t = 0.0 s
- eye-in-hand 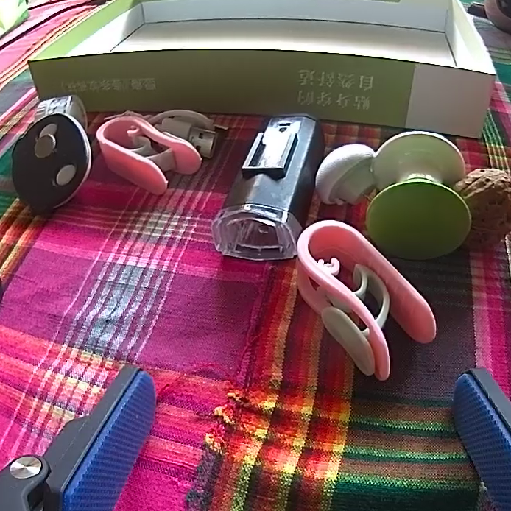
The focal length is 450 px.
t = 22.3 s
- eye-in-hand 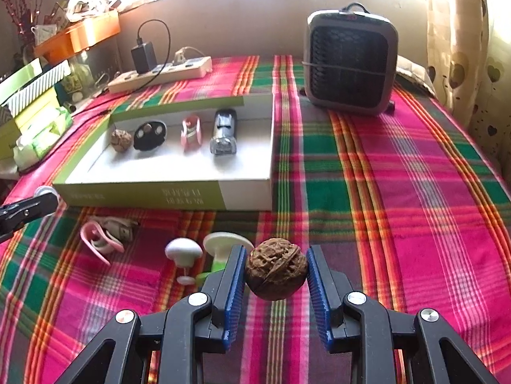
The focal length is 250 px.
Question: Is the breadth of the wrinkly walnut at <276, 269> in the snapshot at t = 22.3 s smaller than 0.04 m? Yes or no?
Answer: yes

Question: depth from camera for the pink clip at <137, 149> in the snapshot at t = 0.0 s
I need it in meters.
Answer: roughly 0.180 m

